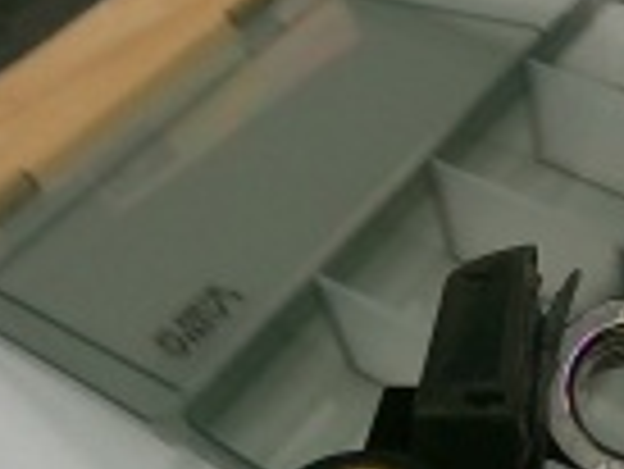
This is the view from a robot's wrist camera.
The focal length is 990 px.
- proximity winner the spot at (97, 52) vs the spot at (321, 234): the spot at (321, 234)
- Euclidean distance the spot at (512, 93) to the spot at (321, 234): 2.9 inches
- the spot at (56, 334) depth estimate: 12.2 inches
- lens-to-spot at (302, 334) distance: 10.4 inches
- which nearer the spot at (302, 284) vs the spot at (512, 93): the spot at (302, 284)
- camera range to the spot at (75, 120): 17.0 inches
- dist the spot at (56, 334) to the spot at (302, 284): 3.6 inches
